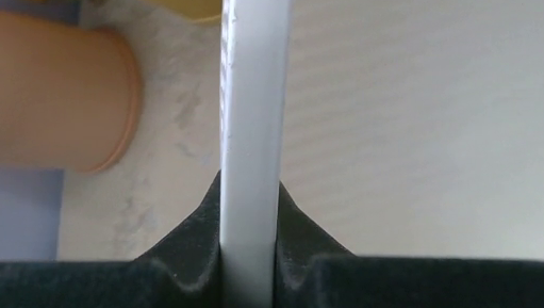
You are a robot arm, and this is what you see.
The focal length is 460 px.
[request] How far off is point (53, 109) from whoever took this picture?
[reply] 58.7 centimetres
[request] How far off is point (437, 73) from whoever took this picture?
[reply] 23.8 centimetres
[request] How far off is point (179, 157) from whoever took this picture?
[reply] 64.9 centimetres
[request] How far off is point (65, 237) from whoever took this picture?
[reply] 79.8 centimetres
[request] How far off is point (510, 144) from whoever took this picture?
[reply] 24.4 centimetres
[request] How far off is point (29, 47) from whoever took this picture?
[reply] 56.2 centimetres
